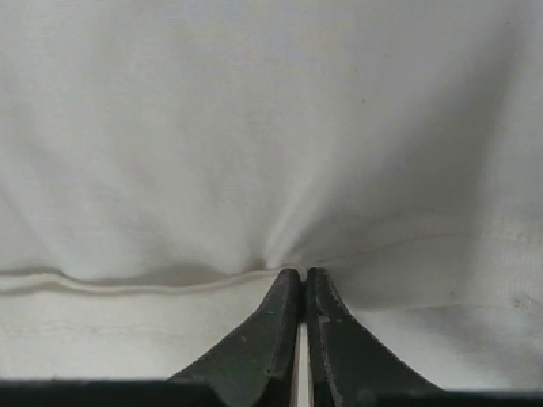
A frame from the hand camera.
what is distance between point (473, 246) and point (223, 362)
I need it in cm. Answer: That's roughly 7 centimetres.
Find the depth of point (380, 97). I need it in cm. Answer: About 12 centimetres from the camera.
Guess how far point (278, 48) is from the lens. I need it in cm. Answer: Maybe 12 centimetres.
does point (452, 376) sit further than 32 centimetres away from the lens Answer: No
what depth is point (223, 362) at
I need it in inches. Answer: Close to 3 inches.
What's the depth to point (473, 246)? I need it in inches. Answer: Depth: 5 inches.
